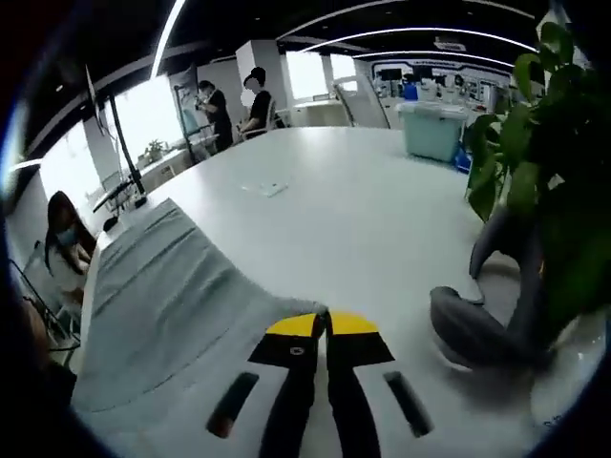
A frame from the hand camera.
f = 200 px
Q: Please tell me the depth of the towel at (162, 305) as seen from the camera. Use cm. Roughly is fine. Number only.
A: 19
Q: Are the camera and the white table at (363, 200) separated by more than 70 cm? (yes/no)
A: no
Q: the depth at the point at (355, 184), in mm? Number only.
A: 381
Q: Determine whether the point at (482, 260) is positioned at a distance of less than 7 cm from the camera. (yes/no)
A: no
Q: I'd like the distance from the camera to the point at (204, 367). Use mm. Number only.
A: 133
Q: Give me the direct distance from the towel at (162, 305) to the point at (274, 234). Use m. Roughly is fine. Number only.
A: 0.20
